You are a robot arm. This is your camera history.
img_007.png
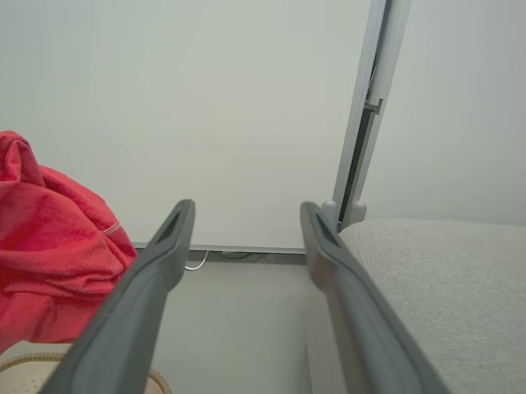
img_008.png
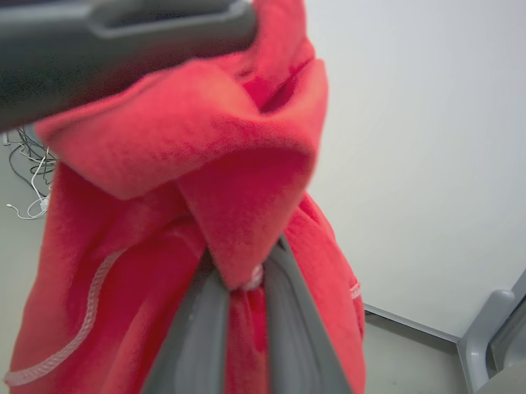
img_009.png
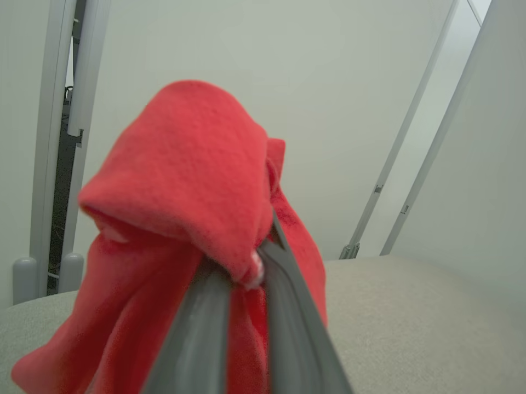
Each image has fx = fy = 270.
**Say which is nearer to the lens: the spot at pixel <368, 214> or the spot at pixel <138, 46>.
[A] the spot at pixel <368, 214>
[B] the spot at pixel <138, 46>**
[B]

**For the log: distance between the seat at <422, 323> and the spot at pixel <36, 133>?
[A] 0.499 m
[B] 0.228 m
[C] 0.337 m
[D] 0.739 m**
[D]

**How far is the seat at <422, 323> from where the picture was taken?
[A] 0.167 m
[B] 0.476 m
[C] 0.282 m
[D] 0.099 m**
[B]

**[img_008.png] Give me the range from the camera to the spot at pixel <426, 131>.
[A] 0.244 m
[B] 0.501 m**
[B]

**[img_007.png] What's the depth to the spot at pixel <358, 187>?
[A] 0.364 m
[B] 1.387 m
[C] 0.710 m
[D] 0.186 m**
[C]

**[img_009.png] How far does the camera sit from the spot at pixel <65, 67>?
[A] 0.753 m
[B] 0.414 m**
[B]

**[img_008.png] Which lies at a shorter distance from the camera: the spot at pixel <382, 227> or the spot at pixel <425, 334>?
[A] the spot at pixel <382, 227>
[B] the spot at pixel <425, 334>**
[A]

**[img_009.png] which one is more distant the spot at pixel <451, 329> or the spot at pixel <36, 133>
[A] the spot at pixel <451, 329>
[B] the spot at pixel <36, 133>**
[A]

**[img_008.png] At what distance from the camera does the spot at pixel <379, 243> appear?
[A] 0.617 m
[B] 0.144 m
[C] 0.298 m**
[A]

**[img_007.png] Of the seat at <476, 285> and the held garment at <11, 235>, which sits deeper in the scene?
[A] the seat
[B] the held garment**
[A]

